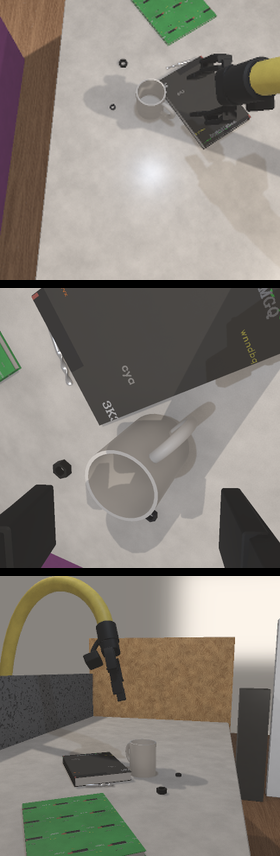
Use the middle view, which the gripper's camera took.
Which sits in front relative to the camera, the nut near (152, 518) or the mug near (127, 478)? The mug
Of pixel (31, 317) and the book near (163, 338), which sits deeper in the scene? Pixel (31, 317)
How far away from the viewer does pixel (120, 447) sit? 0.249 m
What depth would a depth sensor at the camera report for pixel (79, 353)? 0.298 m
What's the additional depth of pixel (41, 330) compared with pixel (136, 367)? 0.053 m
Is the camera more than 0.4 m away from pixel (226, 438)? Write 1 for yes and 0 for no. 0
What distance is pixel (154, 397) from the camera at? 0.282 m
